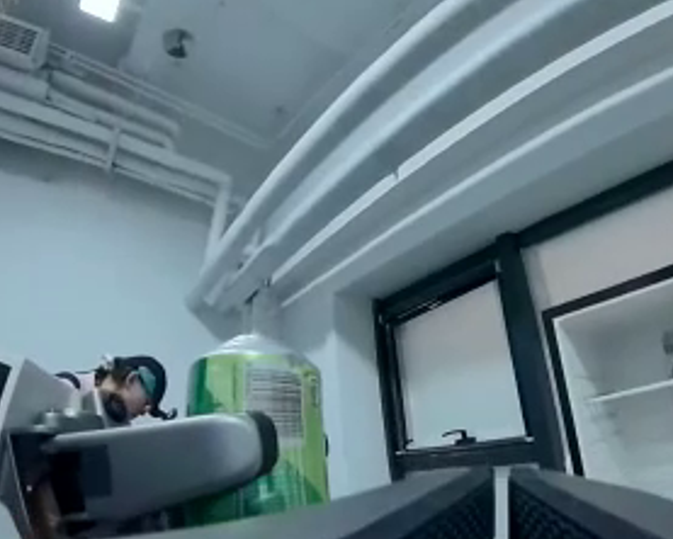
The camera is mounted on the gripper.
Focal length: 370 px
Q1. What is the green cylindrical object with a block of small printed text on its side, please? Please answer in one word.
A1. Can

Q2. Does the spot at pixel [499, 316] sit beyond the 200 cm mark from the camera? Return a boolean.
A2. false

Q3. Estimate the depth separation of the spot at pixel [465, 445] relative to the can at [297, 428]. [centimetres] A rough figure will do.
A3. 127 cm

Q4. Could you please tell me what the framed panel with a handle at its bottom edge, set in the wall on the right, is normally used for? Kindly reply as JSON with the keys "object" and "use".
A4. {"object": "window", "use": "letting in light and fresh air"}

Q5. depth of the spot at pixel [385, 219]
[centimetres] A rough figure will do.
A5. 177 cm

Q6. Checking: how far is the spot at pixel [355, 108] from my camera right now, in centimetres? A rough figure will do.
A6. 117 cm

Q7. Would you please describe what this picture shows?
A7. A low, tilted view of a room with white pipes along the ceiling, a green can behind a grey gripper part, a person wearing a dark cap on the left, and a dark-framed window on the right.

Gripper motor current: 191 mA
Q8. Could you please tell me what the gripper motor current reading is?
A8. The gripper motor current is 191 mA.

